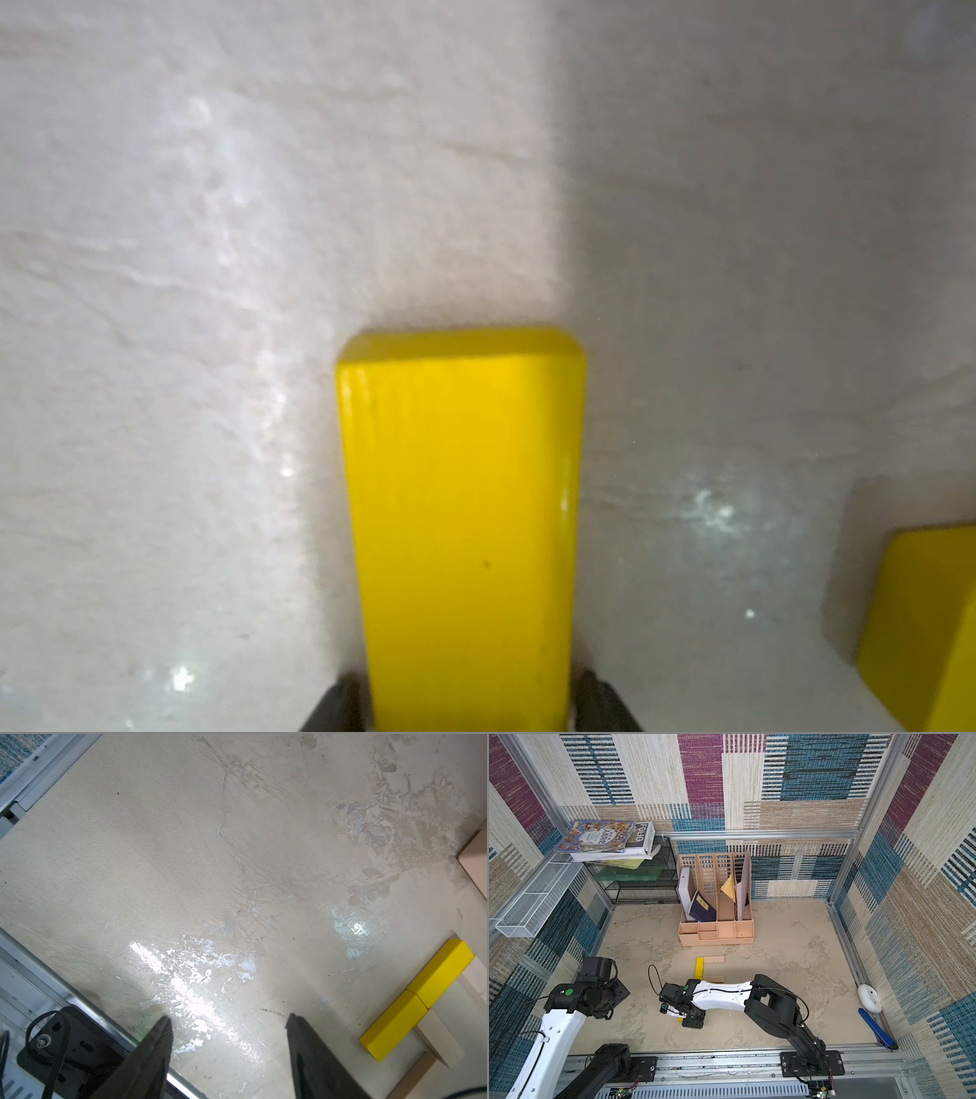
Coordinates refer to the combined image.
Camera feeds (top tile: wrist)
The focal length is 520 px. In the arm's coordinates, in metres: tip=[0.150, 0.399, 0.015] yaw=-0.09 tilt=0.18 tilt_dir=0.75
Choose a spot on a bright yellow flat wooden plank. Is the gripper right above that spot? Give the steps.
Bright yellow flat wooden plank: pixel (458, 530)
Going straight down, the gripper lands at: (475, 727)
Error right in the picture ≈ -0.004 m
Error up in the picture ≈ 0.043 m
Picture right, in the arm's axes = (cos(yaw), sin(yaw)) = (cos(-0.09), sin(-0.09)) = (0.996, -0.090)
Picture up, in the arm's axes = (-sin(yaw), cos(yaw)) = (0.090, 0.996)
Move = error right * picture right + error up * picture up = -0.004 * (0.996, -0.090) + 0.043 * (0.090, 0.996) = (0.000, 0.043) m
Target = tip + move = (0.150, 0.399) + (0.000, 0.043) = (0.150, 0.442) m
Distance to move = sqrt(0.000^2 + 0.043^2) = 0.043 m
Lined up (within 0.02 m)? 0.043 >= 0.02, so no
